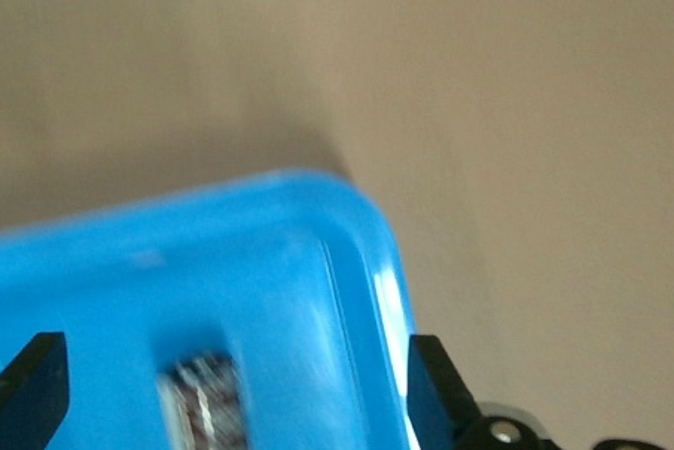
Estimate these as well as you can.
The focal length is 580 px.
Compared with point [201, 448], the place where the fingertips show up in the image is higher.
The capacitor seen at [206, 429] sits 3in from the gripper's fingertips.
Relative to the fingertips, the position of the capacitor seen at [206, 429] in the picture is lower.
